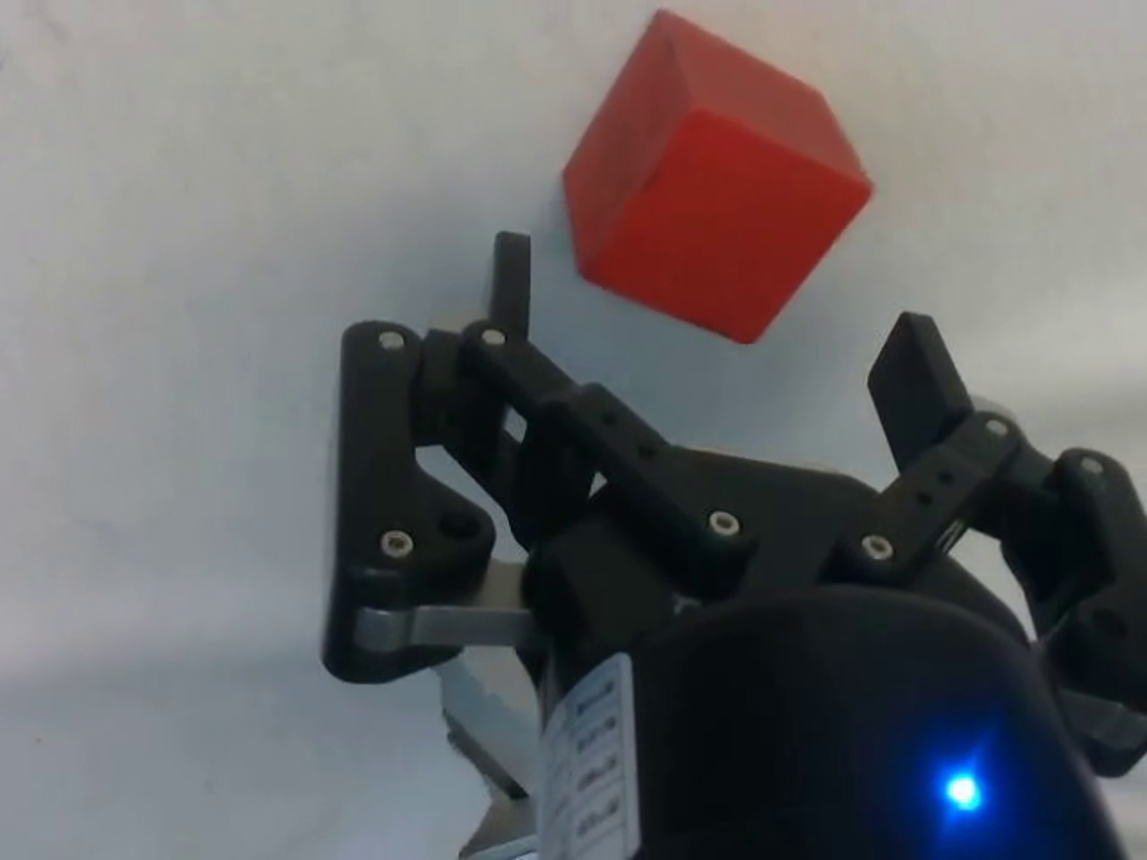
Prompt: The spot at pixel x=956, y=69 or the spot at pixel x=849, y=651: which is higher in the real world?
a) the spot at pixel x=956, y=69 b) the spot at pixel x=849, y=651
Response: b)

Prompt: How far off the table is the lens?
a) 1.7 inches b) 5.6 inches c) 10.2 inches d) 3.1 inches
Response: c)

